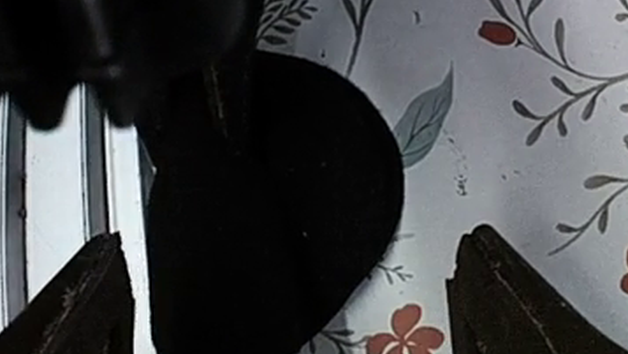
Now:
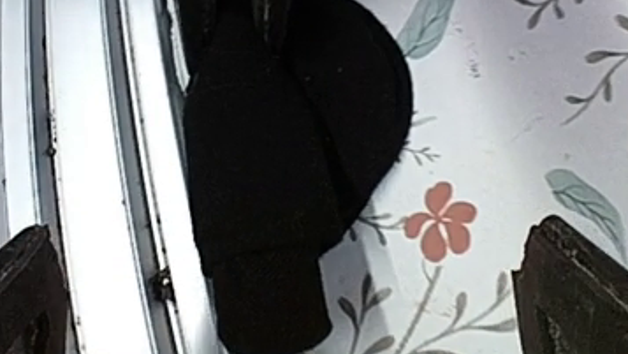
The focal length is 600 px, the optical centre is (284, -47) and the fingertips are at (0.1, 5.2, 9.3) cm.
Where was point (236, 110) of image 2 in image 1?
[196, 217]
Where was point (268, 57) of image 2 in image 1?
[228, 154]
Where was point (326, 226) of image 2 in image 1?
[282, 333]
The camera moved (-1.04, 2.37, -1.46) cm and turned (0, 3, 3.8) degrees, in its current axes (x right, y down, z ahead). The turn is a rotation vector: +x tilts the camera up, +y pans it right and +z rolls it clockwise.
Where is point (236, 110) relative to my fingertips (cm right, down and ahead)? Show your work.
In image 1: (196, 217)
Lens distortion: too large to triangulate
Depth by eye ~ 13.5 cm
Right of the camera = (x - centre x) * depth / focal length = (236 - 284) * 13.5 / 600 = -1.1 cm
Down from the camera = (y - centre y) * depth / focal length = (110 - (-47)) * 13.5 / 600 = 3.5 cm
Offset = (right, down, depth) - fingertips = (-1.1, 3.5, 13.5) - (0.1, 5.2, 9.3) = (-1.2, -1.7, 4.2) cm
Between the fingers? no
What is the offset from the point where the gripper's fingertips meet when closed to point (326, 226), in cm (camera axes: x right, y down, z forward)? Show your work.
In image 1: (282, 333)
Lens distortion: too large to triangulate
Depth by eye ~ 11.8 cm
Right of the camera ~ 0.9 cm
Down from the camera ~ 5.8 cm
Offset = (right, down, depth) - fingertips = (0.9, 5.8, 11.8) - (0.1, 5.2, 9.3) = (0.8, 0.6, 2.5) cm
Between the fingers? no
